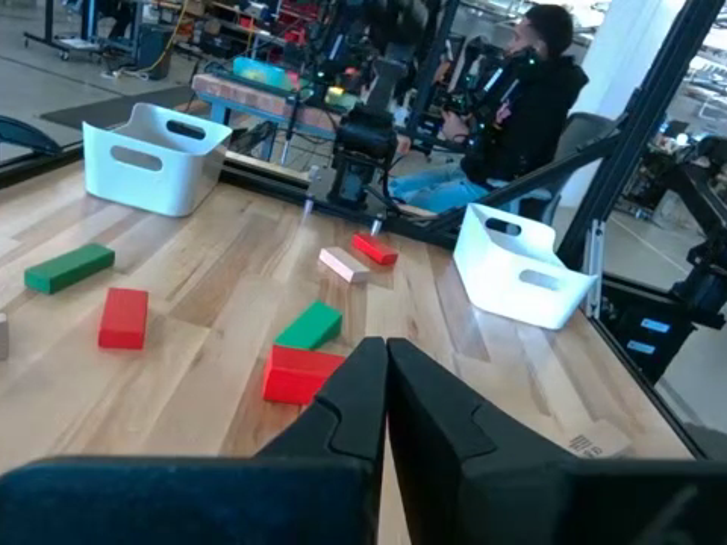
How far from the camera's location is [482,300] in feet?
1.999

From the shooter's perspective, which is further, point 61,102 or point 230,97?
point 61,102

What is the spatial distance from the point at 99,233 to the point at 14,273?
10.7 centimetres

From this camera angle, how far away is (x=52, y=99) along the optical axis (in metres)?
3.891

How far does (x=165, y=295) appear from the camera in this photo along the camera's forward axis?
43.2 cm

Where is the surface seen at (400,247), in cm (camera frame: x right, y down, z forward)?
(5.4, -3.6, 71.9)

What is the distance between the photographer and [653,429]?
476 mm

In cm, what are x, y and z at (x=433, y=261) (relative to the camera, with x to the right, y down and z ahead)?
(10.1, -1.6, 71.4)

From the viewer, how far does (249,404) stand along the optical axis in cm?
34.4

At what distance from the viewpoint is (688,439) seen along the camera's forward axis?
472 mm

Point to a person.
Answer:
(526, 93)

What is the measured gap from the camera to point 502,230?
29.87 inches

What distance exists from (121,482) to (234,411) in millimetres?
318

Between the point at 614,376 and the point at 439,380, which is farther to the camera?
the point at 614,376

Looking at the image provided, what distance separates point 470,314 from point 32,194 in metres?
0.511

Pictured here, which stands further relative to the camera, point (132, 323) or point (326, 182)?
point (326, 182)

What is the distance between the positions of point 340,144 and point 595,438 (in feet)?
1.662

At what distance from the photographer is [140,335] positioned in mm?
354
